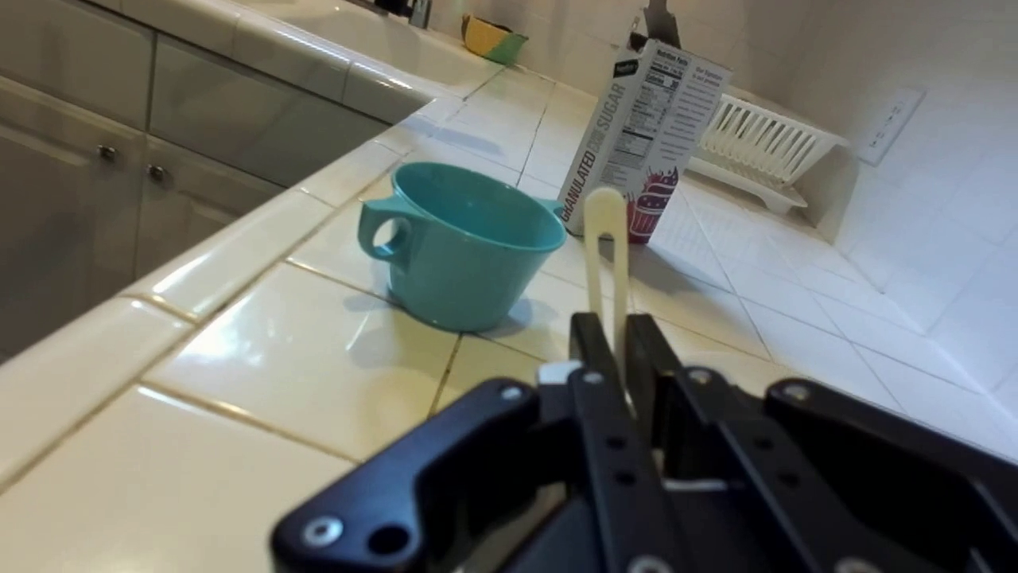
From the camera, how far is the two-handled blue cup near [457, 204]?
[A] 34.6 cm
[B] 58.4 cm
A
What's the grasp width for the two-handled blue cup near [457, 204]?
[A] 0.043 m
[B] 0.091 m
B
